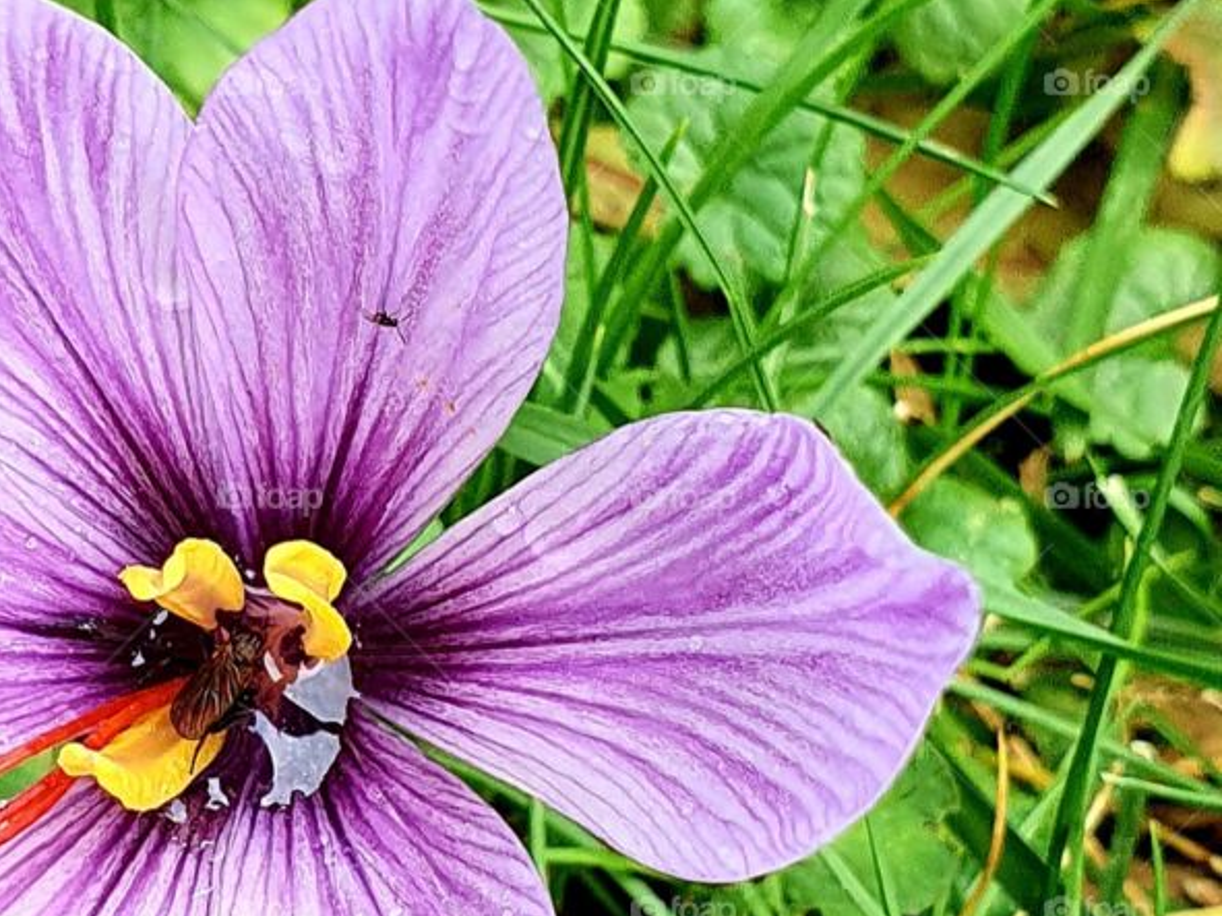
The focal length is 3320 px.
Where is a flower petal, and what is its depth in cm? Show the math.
Pixel: (679, 642)
Edges: (362, 635), (970, 642)
Apparent size = √((970 − 362)² + (642 − 635)²) = 608 px
True size ≈ 1.7 cm
Depth = focal length × true size / apparent size = 3320 × 1.7 / 608 = 9.3 cm
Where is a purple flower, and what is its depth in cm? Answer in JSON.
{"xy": [224, 538], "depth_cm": 10.3}
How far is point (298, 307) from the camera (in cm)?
9.8
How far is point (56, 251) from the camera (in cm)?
9.8
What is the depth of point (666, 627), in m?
0.094
